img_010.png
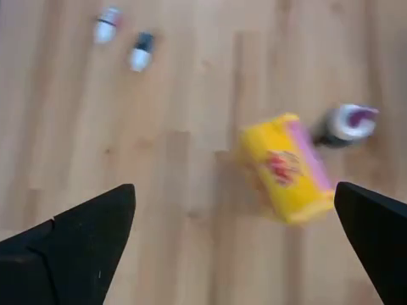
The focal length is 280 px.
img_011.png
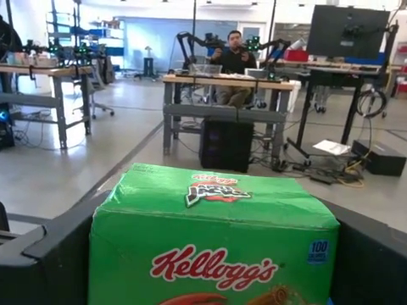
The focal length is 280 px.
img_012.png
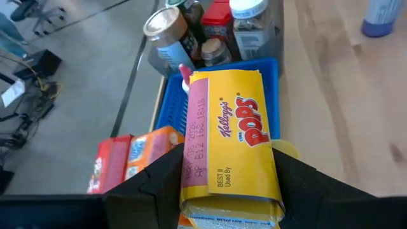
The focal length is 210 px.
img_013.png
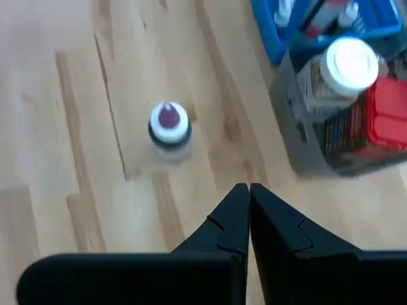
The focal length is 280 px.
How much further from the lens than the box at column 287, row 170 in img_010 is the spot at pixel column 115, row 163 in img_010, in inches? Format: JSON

{"value_in": 5.4}

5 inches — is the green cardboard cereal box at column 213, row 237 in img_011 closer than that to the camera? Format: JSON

{"value": true}

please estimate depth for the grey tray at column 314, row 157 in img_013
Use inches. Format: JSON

{"value_in": 9.3}

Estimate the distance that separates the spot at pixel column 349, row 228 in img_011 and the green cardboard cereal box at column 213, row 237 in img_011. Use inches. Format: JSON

{"value_in": 1.5}

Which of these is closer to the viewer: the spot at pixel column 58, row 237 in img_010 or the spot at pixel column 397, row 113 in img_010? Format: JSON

{"value": "spot at pixel column 58, row 237 in img_010"}

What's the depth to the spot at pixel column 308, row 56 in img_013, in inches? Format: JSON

{"value_in": 10.8}

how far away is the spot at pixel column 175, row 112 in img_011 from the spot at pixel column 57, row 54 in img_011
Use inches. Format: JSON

{"value_in": 63.5}

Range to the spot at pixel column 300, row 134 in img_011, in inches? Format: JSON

{"value_in": 125.1}

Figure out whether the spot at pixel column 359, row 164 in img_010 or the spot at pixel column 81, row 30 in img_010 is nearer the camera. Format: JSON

{"value": "spot at pixel column 359, row 164 in img_010"}

